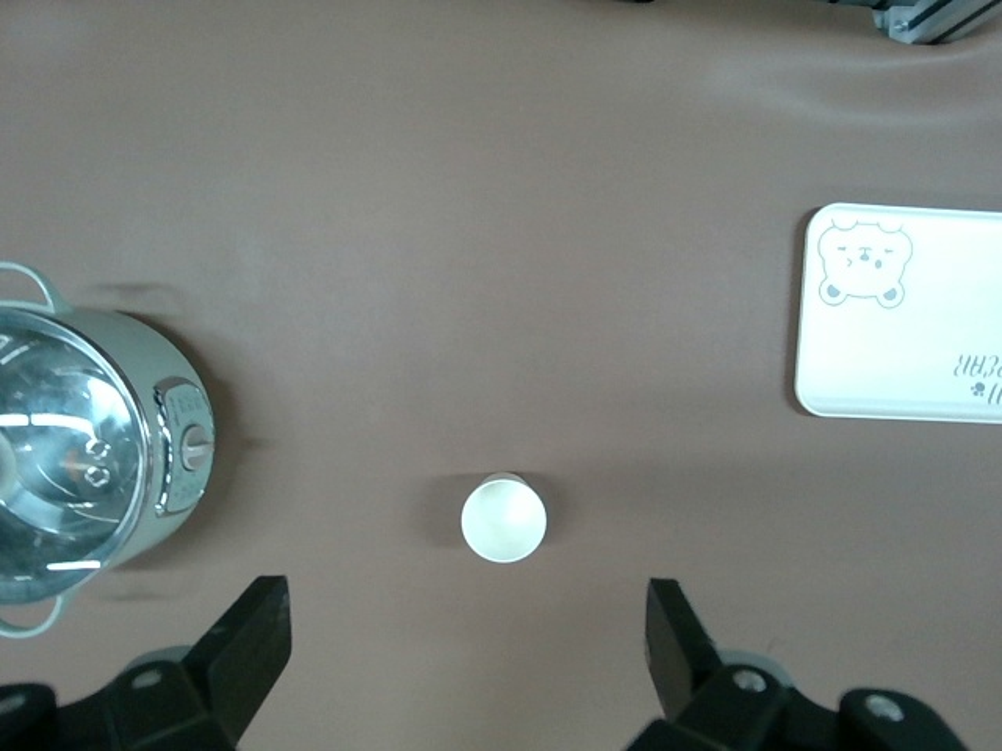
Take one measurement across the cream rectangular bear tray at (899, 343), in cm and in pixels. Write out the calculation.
Real size ≈ 22.1 cm
Opposite edges: (897, 419), (906, 209)
Apparent size = √((906 − 897)² + (419 − 209)²) = 210 px
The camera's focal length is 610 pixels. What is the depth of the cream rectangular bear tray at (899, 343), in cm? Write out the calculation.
Depth = focal length × real size / apparent size = 610 × 22.1 / 210 = 64.2 cm
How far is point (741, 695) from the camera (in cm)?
10.1
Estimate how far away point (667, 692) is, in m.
0.128
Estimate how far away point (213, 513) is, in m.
0.626
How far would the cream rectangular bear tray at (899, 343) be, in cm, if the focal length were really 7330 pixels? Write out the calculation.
Depth = focal length × real size / apparent size = 7330 × 22.1 / 210 = 771.4 cm
